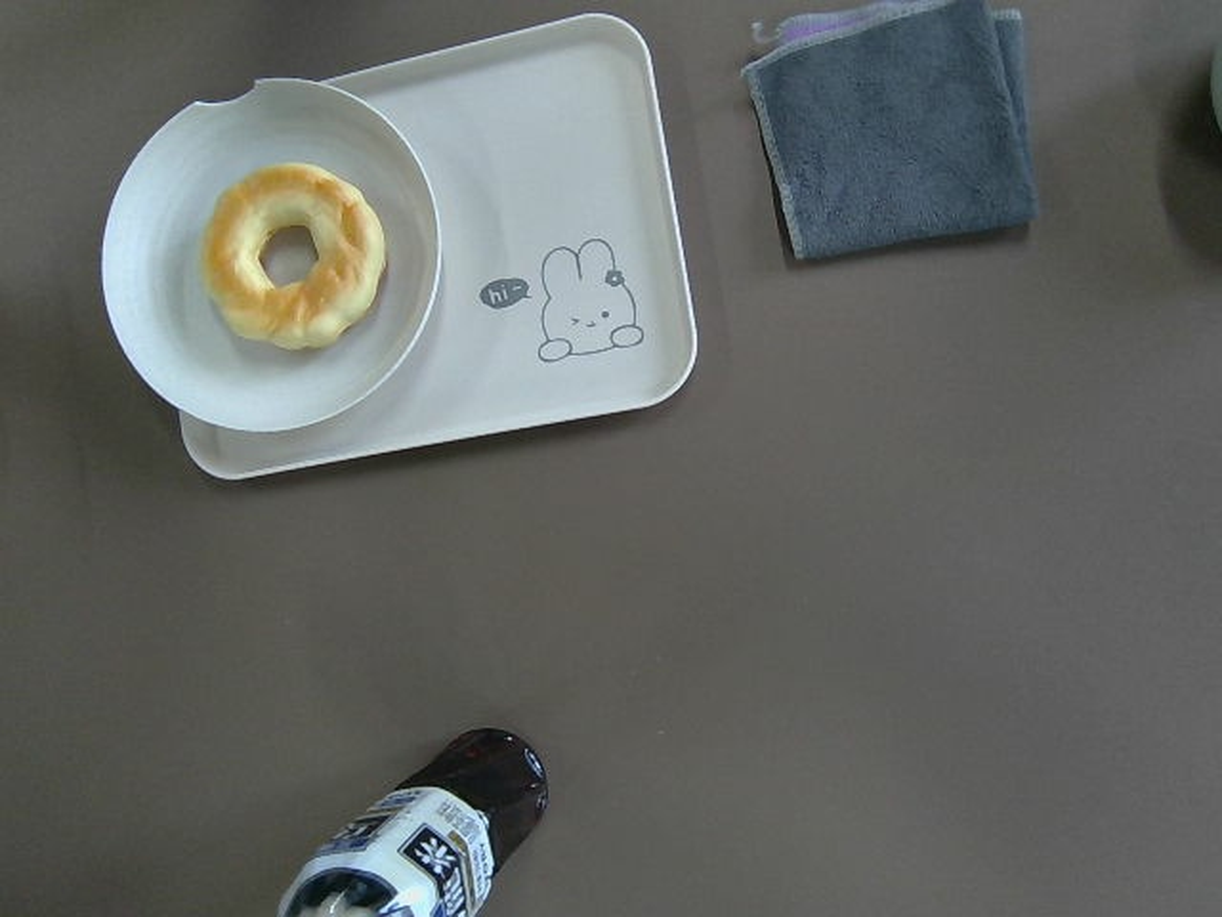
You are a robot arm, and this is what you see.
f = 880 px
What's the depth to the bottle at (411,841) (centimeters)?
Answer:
Maybe 34.2 cm.
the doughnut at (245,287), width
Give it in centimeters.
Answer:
Something like 10.2 cm.
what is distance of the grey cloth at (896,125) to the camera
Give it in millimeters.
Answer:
That's 457 mm.
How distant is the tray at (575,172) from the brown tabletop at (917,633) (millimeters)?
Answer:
Straight line: 308 mm.
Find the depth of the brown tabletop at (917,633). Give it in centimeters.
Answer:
I'd estimate 45.1 cm.
